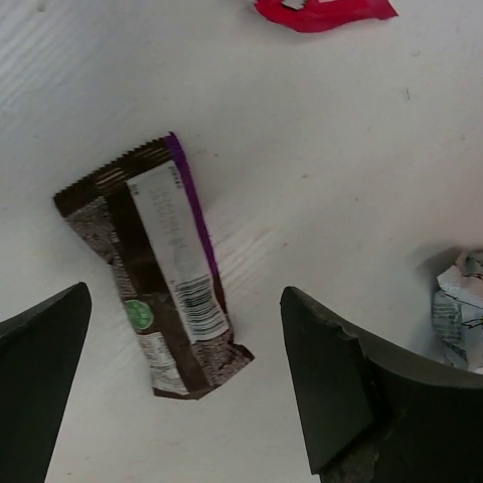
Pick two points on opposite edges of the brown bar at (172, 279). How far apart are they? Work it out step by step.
True size ≈ 12.1 cm
Edges: (111, 162), (226, 380)
Apparent size = √((226 − 111)² + (380 − 162)²) = 246 px
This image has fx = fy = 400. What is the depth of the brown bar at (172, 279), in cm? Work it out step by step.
Depth = focal length × true size / apparent size = 400 × 12.1 / 246 = 19.7 cm
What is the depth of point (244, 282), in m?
0.214
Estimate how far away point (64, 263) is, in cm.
19.0
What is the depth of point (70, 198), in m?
0.176
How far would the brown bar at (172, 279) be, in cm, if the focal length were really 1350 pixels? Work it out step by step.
Depth = focal length × true size / apparent size = 1350 × 12.1 / 246 = 66.4 cm
